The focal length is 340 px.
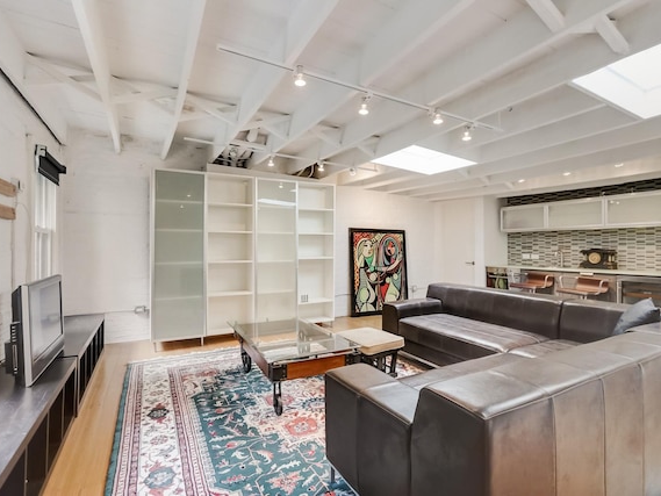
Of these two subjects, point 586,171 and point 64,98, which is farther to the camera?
point 586,171

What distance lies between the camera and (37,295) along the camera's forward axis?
2.08 meters

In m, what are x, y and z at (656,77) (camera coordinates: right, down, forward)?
(2.39, -1.25, 2.43)

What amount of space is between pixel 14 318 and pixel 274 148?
9.55 ft

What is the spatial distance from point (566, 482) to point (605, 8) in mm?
1993

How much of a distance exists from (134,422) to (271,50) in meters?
2.82

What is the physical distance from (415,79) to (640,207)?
4722mm

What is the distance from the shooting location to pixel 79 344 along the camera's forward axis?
283 centimetres

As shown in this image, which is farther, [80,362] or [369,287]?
[369,287]

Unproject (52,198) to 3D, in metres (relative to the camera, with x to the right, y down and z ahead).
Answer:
(-3.04, -0.55, 3.74)

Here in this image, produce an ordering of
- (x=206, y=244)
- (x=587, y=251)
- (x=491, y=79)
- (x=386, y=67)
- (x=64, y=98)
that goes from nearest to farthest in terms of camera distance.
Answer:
(x=386, y=67) < (x=491, y=79) < (x=64, y=98) < (x=206, y=244) < (x=587, y=251)

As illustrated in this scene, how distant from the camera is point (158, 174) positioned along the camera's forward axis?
429 centimetres

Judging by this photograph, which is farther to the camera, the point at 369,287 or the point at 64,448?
the point at 369,287

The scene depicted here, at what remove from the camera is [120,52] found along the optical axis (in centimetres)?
247

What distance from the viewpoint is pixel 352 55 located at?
2.40 m

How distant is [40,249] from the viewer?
345cm

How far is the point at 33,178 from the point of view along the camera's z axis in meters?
2.93

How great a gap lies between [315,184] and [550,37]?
4.00 meters

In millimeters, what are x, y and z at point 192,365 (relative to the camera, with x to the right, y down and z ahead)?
(-1475, 1256, 3627)

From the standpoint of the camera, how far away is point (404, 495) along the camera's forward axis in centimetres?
129

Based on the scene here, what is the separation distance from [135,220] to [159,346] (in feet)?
5.57

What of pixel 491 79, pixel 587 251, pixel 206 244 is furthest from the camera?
pixel 587 251

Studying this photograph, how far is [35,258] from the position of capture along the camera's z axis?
311 cm
